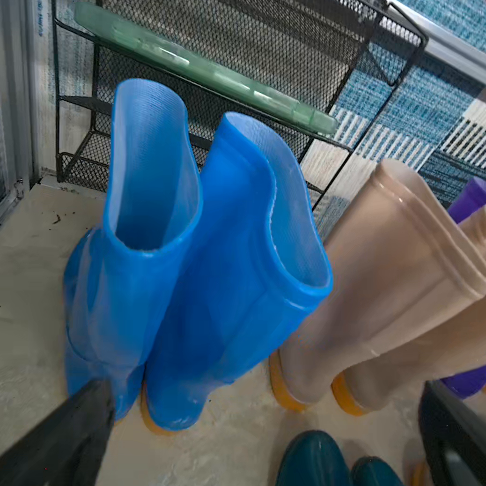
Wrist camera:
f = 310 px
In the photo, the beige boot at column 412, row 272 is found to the right of the gripper.
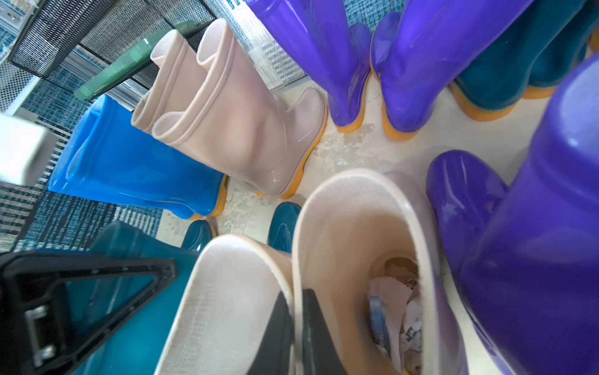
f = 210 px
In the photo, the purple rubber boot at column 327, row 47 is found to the right of the gripper.
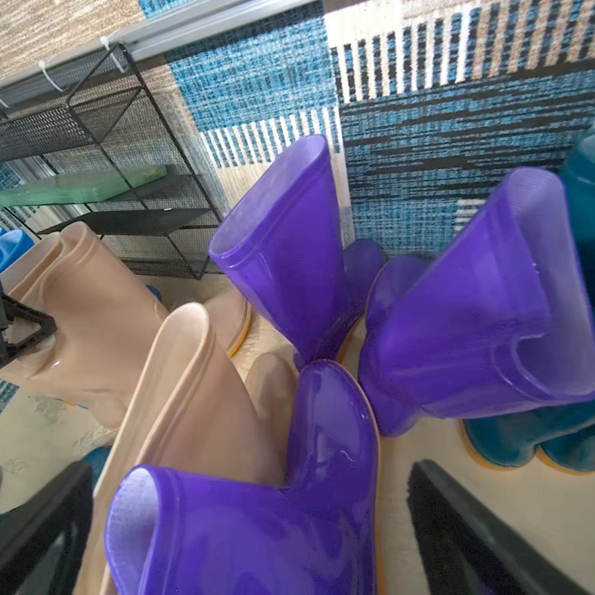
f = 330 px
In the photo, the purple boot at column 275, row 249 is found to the right of the gripper.
